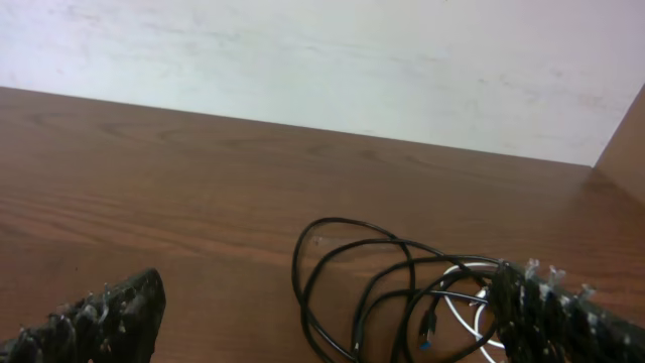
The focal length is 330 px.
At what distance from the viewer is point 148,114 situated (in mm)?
574

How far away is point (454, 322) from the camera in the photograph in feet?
0.953

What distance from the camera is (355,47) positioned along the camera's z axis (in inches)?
21.26

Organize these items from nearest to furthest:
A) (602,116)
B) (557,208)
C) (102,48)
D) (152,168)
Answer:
(152,168)
(557,208)
(102,48)
(602,116)

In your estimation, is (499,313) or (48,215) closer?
(499,313)

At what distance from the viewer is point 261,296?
11.37 inches

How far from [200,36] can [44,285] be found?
420 millimetres

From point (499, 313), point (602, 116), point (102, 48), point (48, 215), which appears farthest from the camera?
point (602, 116)

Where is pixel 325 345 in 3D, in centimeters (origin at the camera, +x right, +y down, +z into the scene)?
(0.4, 13.1, 25.9)

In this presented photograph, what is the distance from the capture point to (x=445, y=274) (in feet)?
1.093

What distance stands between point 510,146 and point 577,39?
19.9 centimetres

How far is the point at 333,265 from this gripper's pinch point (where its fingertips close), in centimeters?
24.3

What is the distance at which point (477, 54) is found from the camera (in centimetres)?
54.3

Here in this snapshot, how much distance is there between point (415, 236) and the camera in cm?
38.9

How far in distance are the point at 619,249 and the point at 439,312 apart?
1.005 ft

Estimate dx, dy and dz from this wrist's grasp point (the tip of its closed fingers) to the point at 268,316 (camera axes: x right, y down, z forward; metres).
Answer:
(-0.043, 0.080, 0.179)

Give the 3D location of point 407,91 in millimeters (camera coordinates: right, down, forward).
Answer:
(155, -156, 576)

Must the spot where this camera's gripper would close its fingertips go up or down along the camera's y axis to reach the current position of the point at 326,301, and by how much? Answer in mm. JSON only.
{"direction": "down", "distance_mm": 75}

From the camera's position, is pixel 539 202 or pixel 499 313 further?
pixel 539 202

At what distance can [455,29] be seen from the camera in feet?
1.719

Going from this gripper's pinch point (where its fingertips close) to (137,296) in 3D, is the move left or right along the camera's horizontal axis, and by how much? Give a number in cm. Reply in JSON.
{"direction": "left", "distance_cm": 4.5}

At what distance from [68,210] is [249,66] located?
344 millimetres

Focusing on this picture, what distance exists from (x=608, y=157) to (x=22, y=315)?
869 mm

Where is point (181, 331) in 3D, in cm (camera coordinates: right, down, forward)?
(-10.7, 11.7, 25.2)

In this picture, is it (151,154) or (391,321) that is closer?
(391,321)

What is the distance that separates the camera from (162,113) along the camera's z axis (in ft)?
1.921

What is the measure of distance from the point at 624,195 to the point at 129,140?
0.813 m
